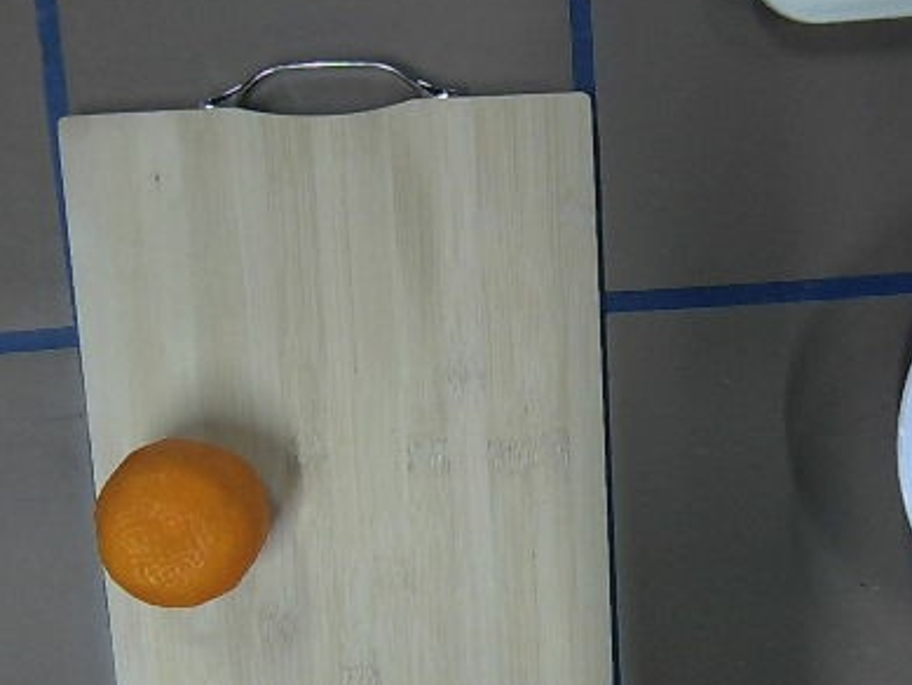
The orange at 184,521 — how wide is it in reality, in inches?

2.7 in.

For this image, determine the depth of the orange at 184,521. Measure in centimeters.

44.9 cm.

